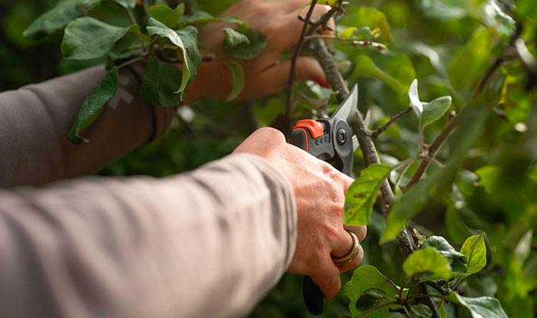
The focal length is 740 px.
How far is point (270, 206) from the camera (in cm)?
39.3
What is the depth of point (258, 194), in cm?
38.5
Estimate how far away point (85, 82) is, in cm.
61.3
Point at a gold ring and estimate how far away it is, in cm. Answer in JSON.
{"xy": [350, 254], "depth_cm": 45.1}
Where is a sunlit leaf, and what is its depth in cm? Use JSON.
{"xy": [181, 45], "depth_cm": 46.6}
